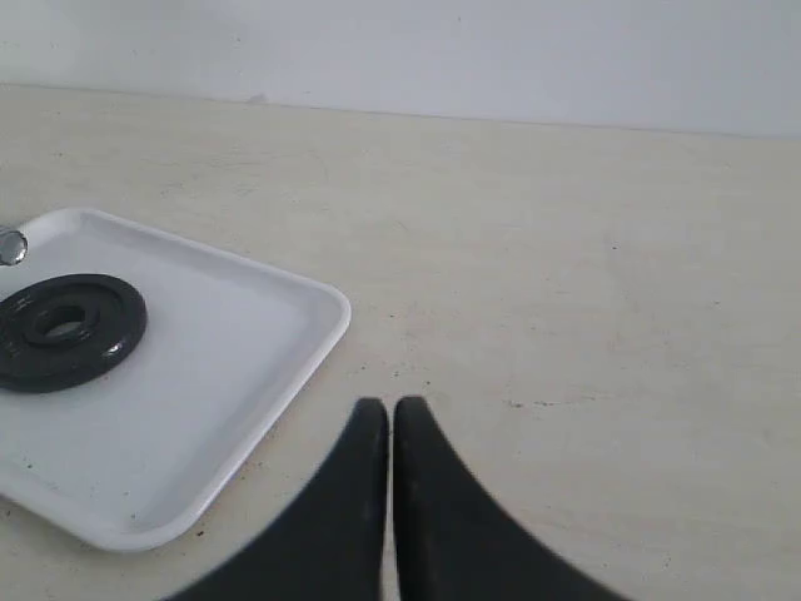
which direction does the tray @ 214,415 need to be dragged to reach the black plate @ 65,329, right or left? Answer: left
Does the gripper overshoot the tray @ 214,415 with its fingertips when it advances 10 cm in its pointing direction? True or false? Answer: false
